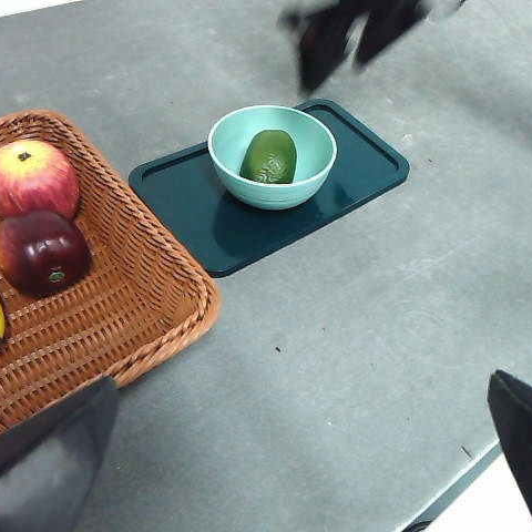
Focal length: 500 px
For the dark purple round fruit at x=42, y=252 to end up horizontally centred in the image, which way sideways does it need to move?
right
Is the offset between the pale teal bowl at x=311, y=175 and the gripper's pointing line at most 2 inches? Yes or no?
yes
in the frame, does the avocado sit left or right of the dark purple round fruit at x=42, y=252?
right
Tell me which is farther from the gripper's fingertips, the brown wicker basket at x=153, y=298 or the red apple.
the red apple
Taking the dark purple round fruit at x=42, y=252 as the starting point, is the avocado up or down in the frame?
up
